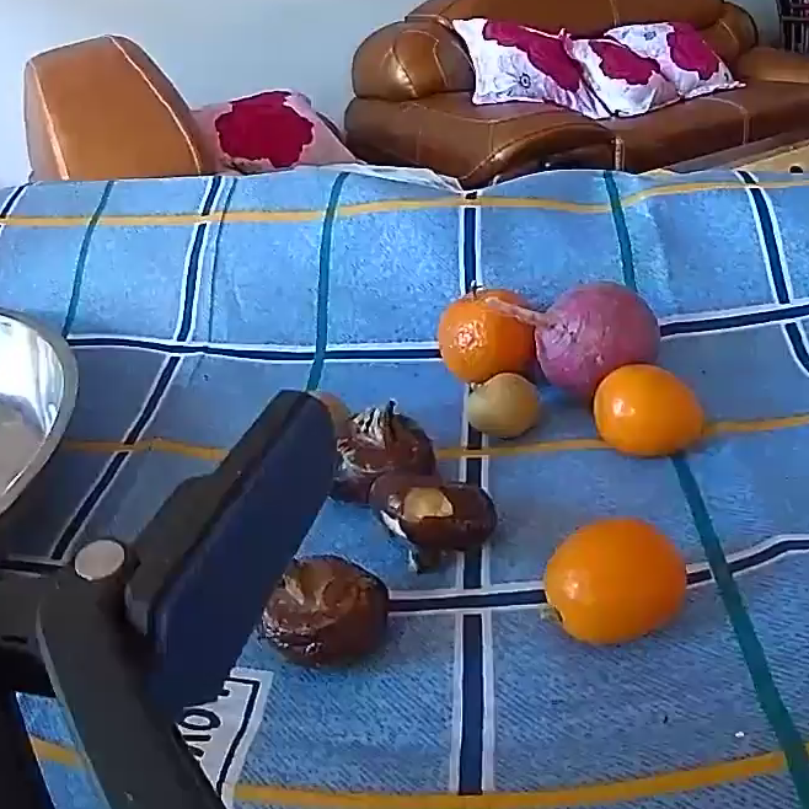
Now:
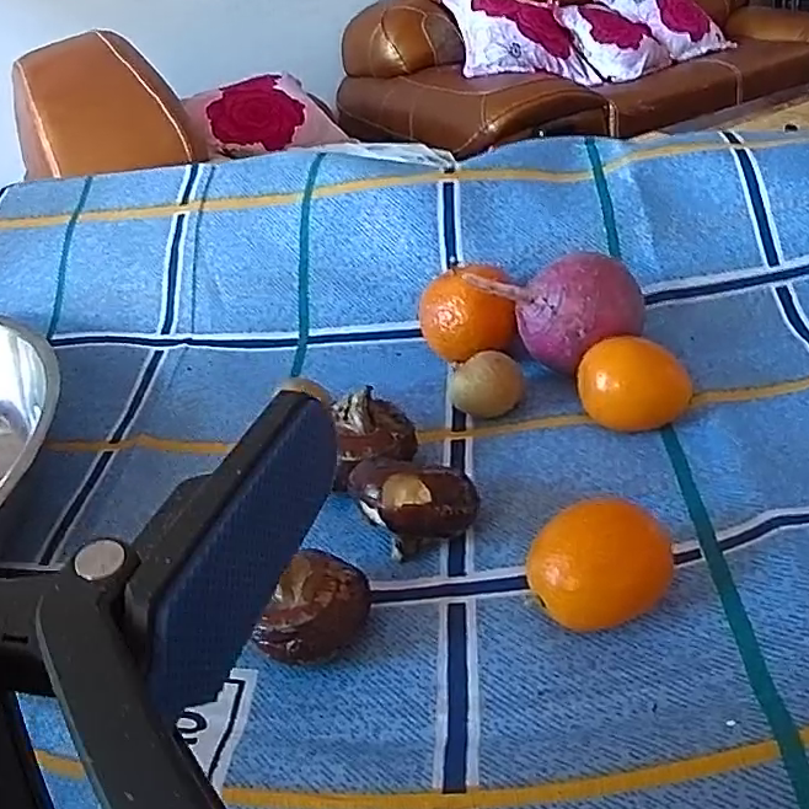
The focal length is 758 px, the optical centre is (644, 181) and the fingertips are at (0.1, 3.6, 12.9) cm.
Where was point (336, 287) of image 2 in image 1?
[355, 305]
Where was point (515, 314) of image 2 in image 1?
[535, 338]
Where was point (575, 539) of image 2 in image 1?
[591, 555]
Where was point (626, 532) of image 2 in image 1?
[640, 551]
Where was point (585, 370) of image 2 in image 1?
[602, 396]
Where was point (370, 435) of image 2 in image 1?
[391, 449]
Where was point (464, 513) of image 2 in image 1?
[483, 528]
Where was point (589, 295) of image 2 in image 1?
[608, 324]
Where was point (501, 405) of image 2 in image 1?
[516, 425]
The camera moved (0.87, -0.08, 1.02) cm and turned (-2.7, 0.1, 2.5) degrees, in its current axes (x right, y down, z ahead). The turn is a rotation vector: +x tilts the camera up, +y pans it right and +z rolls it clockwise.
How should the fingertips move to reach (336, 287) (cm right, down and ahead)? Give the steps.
In image 1: (355, 305)
Lens distortion: too large to triangulate
Depth by eye ≈ 34.7 cm
Right of the camera ≈ -15.1 cm
Down from the camera ≈ 5.2 cm
Offset = (right, down, depth) - fingertips = (-15.1, 5.2, 34.7) - (0.1, 3.6, 12.9) = (-15.2, 1.6, 21.8) cm
Between the fingers? no
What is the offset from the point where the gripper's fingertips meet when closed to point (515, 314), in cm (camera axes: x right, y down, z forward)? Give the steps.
In image 1: (535, 338)
Lens distortion: small
With the camera's turn undone = (535, 338) rotated by (2.7, -0.1, -2.5) degrees = (541, 306)
Shift in x = 541 - 515 = 26 px
Pixels from centre = 541 - 644 = -103 px
Depth = (focal length × move right - pixels from centre × move ahead) / shift = (758 × 0.87 - (-103) × 1.02) / 26 = (659.46 - (-105.06)) / 26 = 764.52 / 26 = 29.4 cm
Right of the camera = (x - centre x) × depth / focal length = (515 - 644) × 29.4 / 758 = -5.0 cm
Down from the camera = (y - centre y) × depth / focal length = (314 - 181) × 29.4 / 758 = 5.2 cm
Offset = (right, down, depth) - fingertips = (-5.0, 5.2, 29.4) - (0.1, 3.6, 12.9) = (-5.1, 1.6, 16.5) cm
Between the fingers? no
